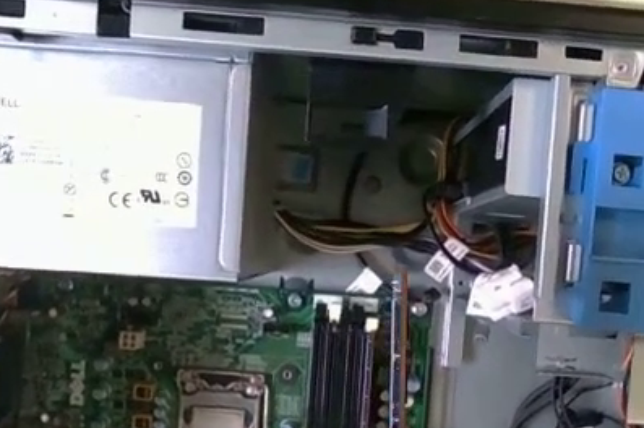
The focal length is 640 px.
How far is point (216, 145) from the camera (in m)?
0.223
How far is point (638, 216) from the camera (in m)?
0.224
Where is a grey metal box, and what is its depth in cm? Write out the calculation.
Pixel: (65, 158)
Edges: (45, 268), (60, 46)
Apparent size = √((60 − 45)² + (268 − 46)²) = 223 px
True size ≈ 7.7 cm
Distance = focal length × true size / apparent size = 640 × 7.7 / 223 = 22.1 cm
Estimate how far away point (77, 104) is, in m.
0.221
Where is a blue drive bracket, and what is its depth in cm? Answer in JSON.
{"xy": [635, 184], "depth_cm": 22.0}
